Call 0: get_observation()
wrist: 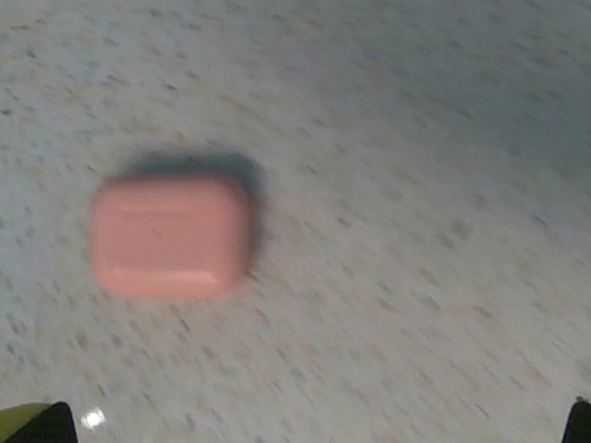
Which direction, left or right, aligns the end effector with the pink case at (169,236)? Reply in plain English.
Left.
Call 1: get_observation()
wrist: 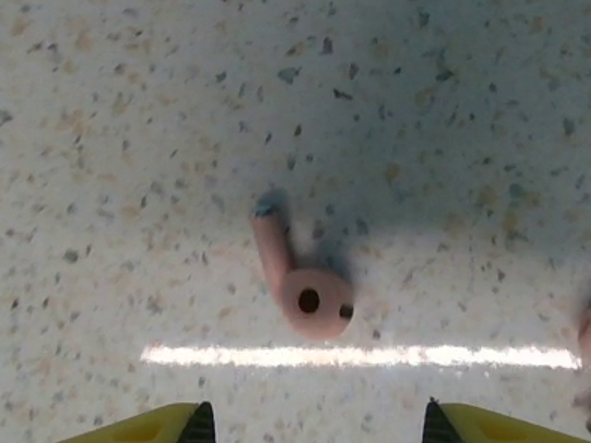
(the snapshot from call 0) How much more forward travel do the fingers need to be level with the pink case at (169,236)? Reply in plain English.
It's 110 millimeters.
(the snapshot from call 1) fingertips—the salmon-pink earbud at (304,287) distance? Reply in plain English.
Distance is 43 millimeters.
